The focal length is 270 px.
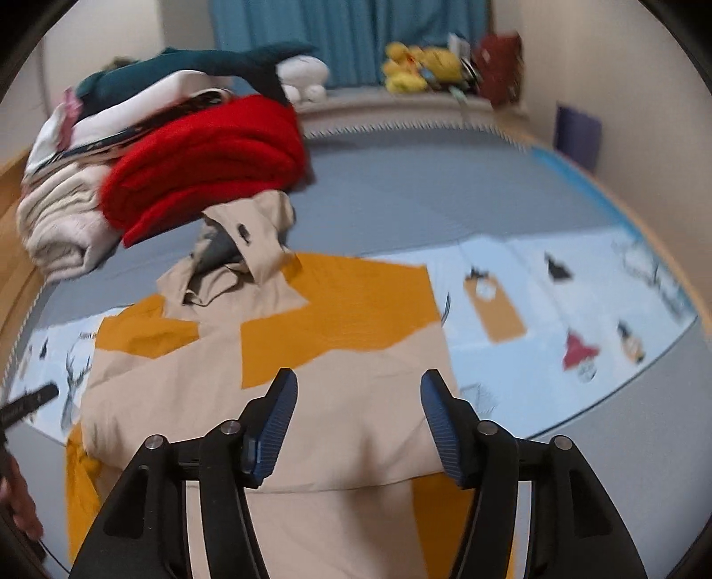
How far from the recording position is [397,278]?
1.241 feet

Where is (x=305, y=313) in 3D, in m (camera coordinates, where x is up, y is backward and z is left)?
(-0.015, -0.341, 0.065)

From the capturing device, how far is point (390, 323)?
329mm

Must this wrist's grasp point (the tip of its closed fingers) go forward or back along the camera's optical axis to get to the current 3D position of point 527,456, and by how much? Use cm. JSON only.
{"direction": "back", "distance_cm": 6.4}

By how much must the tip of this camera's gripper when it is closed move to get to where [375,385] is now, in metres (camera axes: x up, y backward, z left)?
(-0.052, -0.150, -0.019)

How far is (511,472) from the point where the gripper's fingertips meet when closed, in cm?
8.5

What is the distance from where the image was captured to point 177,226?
1.918ft

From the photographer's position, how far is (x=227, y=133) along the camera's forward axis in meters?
0.445

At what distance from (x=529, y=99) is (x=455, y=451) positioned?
4.462 feet

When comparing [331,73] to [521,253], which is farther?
[331,73]

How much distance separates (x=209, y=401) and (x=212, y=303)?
0.161 m

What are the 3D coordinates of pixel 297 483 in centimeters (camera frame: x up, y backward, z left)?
(-17.4, -21.6, 5.6)

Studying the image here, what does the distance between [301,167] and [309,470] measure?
602 mm

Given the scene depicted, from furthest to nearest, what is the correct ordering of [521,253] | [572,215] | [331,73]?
[331,73] > [572,215] > [521,253]

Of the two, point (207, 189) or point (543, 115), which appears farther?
point (543, 115)

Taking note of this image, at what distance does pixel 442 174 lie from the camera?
24.15 inches

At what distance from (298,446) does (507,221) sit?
0.516 meters

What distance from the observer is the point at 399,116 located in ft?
2.945

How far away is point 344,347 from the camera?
0.310m

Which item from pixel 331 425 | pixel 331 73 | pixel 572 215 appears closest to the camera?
pixel 331 425

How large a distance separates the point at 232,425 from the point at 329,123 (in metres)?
1.107

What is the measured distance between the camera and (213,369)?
0.983 ft

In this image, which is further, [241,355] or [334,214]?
[334,214]

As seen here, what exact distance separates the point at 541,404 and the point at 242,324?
37.2 centimetres

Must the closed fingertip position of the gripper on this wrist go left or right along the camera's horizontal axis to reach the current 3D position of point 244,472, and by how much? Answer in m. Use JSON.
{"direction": "left", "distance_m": 0.033}

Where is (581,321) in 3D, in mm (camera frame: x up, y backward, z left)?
(-29, -301, -329)

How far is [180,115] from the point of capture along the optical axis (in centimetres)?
46.2
